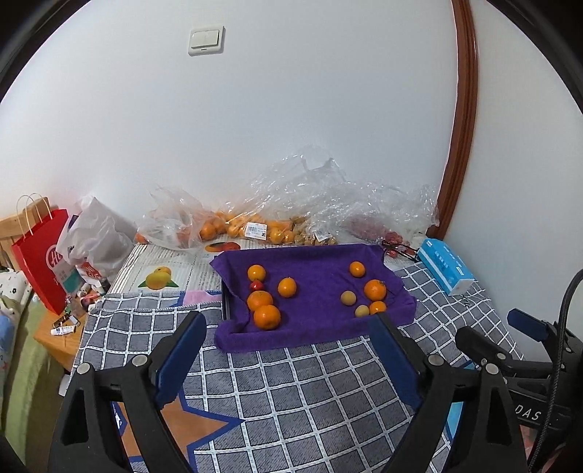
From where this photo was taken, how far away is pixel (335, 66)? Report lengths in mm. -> 421 mm
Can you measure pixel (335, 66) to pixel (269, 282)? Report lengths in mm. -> 563 mm
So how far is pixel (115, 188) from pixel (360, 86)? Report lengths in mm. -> 759 mm
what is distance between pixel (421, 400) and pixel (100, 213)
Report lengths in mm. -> 670 mm
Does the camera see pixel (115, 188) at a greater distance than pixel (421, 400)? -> yes
